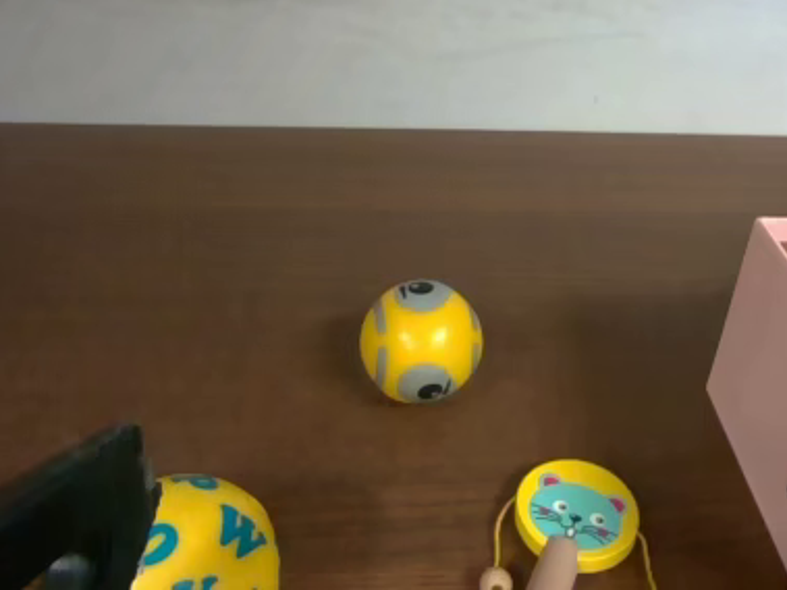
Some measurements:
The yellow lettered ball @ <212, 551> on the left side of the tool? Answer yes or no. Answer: yes
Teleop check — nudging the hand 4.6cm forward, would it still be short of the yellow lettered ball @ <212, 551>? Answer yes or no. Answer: yes
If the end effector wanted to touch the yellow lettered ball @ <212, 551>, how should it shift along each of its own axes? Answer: left 8.2cm, then down 11.1cm, then forward 6.9cm
